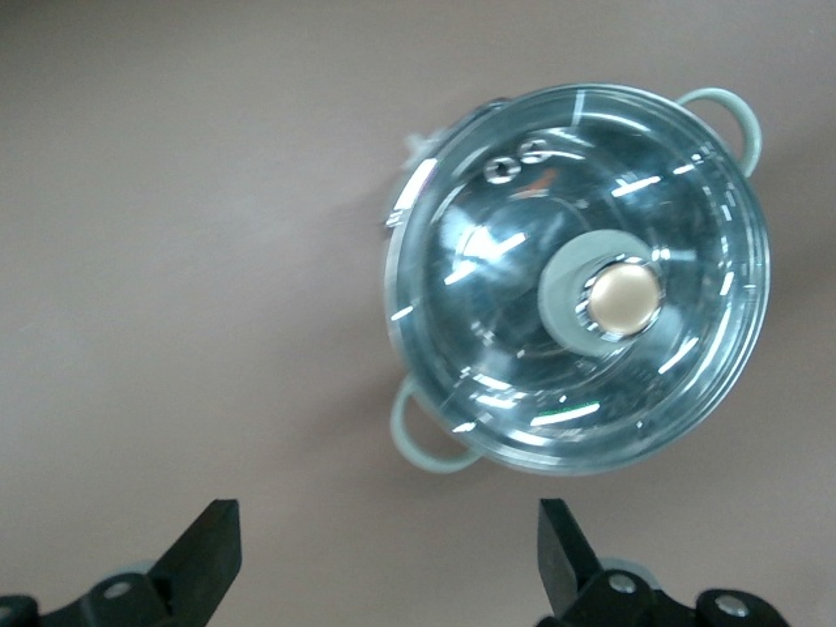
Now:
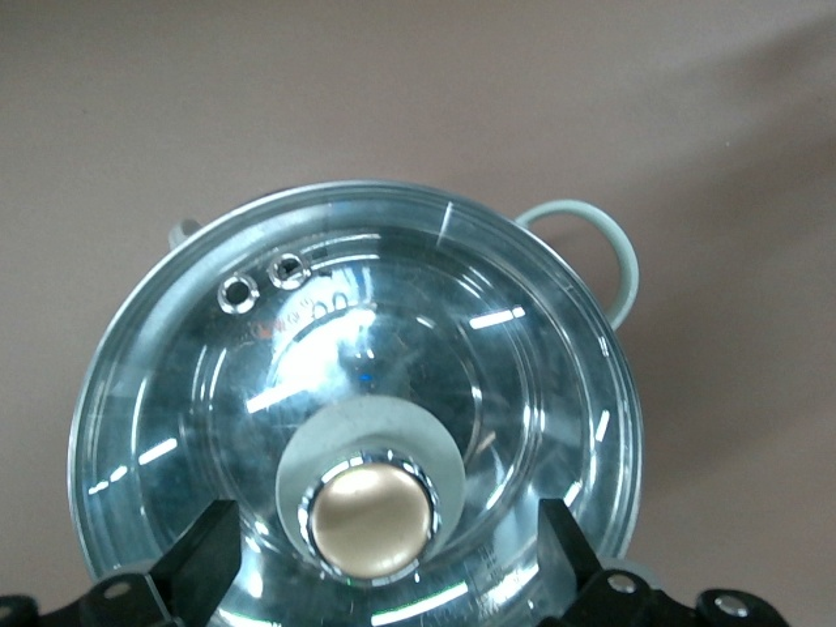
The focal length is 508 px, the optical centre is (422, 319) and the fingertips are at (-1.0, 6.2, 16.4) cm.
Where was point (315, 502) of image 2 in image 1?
[589, 294]
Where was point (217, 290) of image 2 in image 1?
[483, 169]
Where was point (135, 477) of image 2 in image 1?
[428, 304]
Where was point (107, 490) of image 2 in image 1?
[412, 312]
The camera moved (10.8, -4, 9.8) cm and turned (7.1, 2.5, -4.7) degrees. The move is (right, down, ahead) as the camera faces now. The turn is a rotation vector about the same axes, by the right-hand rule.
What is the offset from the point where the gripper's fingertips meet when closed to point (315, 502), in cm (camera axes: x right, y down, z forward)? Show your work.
Same point in image 1: (589, 294)
Lens distortion: small
Without the rotation = (589, 294) rotated by (-7.1, -2.5, 4.7) degrees = (564, 370)
Shift in x = 564 - 315 = 249 px
Pixels from centre = 564 - 422 = 142 px
Depth = (focal length * move right - pixels from centre * move ahead) / shift = (508 * 10.8 - 142 * 9.8) / 249 = (5486.4 - 1391.6) / 249 = 4094.8 / 249 = 16.4 cm
Right of the camera = (x - centre x) * depth / focal length = (315 - 422) * 16.4 / 508 = -3.5 cm
Down from the camera = (y - centre y) * depth / focal length = (502 - 319) * 16.4 / 508 = 5.9 cm
Offset = (right, down, depth) - fingertips = (-3.5, 5.9, 16.4) - (-1.0, 6.2, 16.4) = (-2.5, -0.3, 0.0) cm
Between the fingers? maybe
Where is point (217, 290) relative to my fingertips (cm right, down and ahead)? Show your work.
Same point in image 1: (483, 169)
Lens distortion: small
Without the rotation = (483, 169) rotated by (-7.1, -2.5, 4.7) degrees = (468, 240)
Shift in x = 468 - 217 = 251 px
Pixels from centre = 468 - 422 = 46 px
Depth = (focal length * move right - pixels from centre * move ahead) / shift = (508 * 10.8 - 46 * 9.8) / 251 = (5486.4 - 450.8) / 251 = 5035.6 / 251 = 20.1 cm
Right of the camera = (x - centre x) * depth / focal length = (217 - 422) * 20.1 / 508 = -8.1 cm
Down from the camera = (y - centre y) * depth / focal length = (290 - 319) * 20.1 / 508 = -1.1 cm
Offset = (right, down, depth) - fingertips = (-8.1, -1.1, 20.1) - (-1.0, 6.2, 16.4) = (-7.1, -7.3, 3.7) cm
Between the fingers? no
